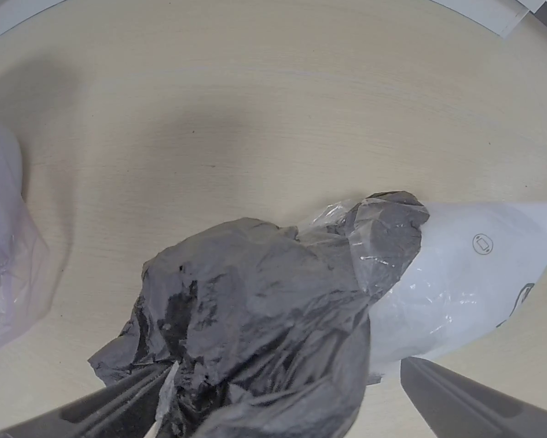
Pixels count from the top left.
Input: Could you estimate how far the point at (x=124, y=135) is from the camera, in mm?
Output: About 156 mm from the camera.
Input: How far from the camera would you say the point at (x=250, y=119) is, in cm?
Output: I'd estimate 16.1 cm.
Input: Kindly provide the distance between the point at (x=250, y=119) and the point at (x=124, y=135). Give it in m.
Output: Around 0.093 m.
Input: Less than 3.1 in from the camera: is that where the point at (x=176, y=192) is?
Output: no
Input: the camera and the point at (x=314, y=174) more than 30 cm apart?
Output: no
